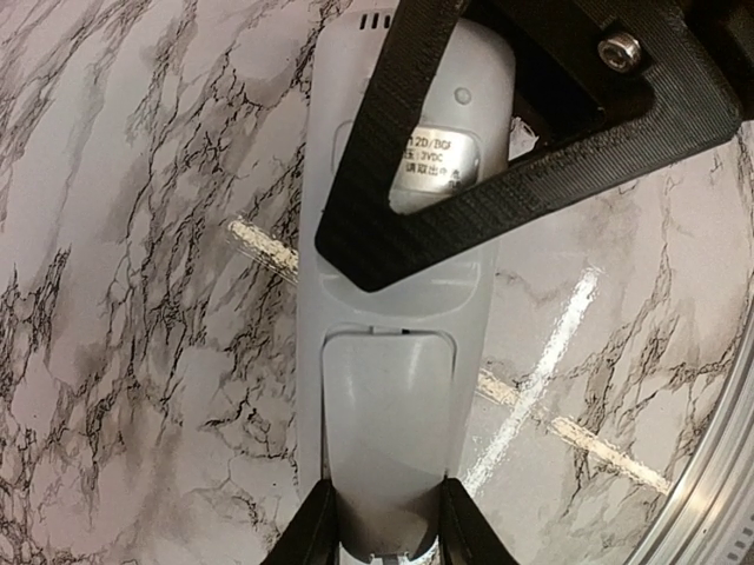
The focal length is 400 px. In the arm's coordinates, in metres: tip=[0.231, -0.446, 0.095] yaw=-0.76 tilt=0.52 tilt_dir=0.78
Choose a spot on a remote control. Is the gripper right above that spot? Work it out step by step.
Remote control: pixel (389, 436)
Where the gripper would land: (388, 497)
Offset right in the picture ≈ 0.000 m
Offset up in the picture ≈ 0.021 m
Picture right, in the arm's axes = (cos(yaw), sin(yaw)) = (cos(-0.76), sin(-0.76)) = (0.725, -0.689)
Picture up, in the arm's axes = (-sin(yaw), cos(yaw)) = (0.689, 0.725)
Move = offset right · picture right + offset up · picture up = 0.000 · (0.725, -0.689) + 0.021 · (0.689, 0.725) = (0.014, 0.015) m
Target = tip + move = (0.231, -0.446) + (0.014, 0.015) = (0.245, -0.431) m
Length of the move = √(0.014² + 0.015²) = 0.021 m
Lined up (within 0.02 m)? 0.021 ≥ 0.02, so no
